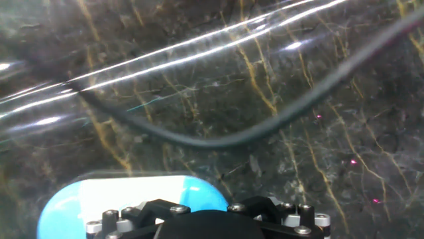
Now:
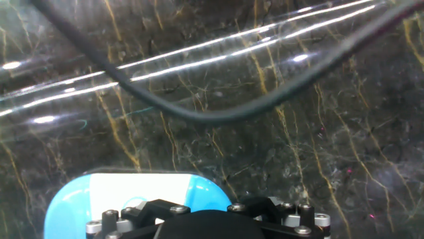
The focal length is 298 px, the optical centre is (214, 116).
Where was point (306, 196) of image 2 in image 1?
[302, 190]
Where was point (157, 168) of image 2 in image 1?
[148, 169]
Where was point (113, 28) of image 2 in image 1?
[90, 28]
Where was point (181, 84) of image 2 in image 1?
[168, 84]
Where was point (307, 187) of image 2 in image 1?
[302, 182]
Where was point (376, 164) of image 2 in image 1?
[372, 155]
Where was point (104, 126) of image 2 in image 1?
[90, 132]
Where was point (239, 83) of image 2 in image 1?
[228, 81]
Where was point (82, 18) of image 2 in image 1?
[56, 19]
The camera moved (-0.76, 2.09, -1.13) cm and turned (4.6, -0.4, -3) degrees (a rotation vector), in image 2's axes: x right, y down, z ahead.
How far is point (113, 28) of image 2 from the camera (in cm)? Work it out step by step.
In image 1: (90, 28)
Lens distortion: small
Corrected for the turn = (90, 28) rotated by (-4.6, 0.4, 3) degrees = (99, 48)
Parallax in y = 48 - 28 = 20 px
Pixels from centre = 48 - 116 = -68 px
Depth = (focal length × move down - pixels from centre × move ahead) / parallax = (298 × 2.09 - (-68) × (-1.13)) / 20 = (622.82 - 76.84) / 20 = 545.98 / 20 = 27.3 cm
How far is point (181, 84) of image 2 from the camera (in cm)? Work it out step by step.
In image 1: (168, 84)
Lens distortion: small
Corrected for the turn = (168, 84) rotated by (-4.6, 0.4, 3) degrees = (171, 106)
Parallax in y = 106 - 84 = 22 px
Pixels from centre = 106 - 116 = -10 px
Depth = (focal length × move down - pixels from centre × move ahead) / parallax = (298 × 2.09 - (-10) × (-1.13)) / 22 = (622.82 - 11.3) / 22 = 611.52 / 22 = 27.8 cm
